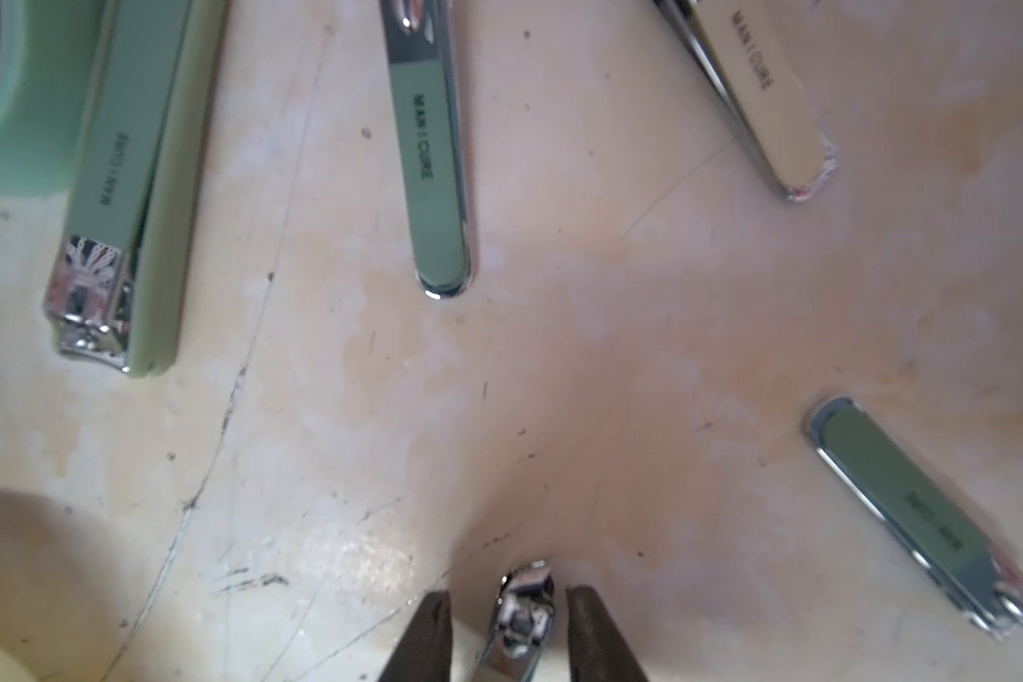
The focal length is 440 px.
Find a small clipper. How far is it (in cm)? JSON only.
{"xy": [988, 588], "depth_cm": 9.4}
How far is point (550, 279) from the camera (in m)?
0.097
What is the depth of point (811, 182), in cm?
9.2
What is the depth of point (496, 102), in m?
0.093
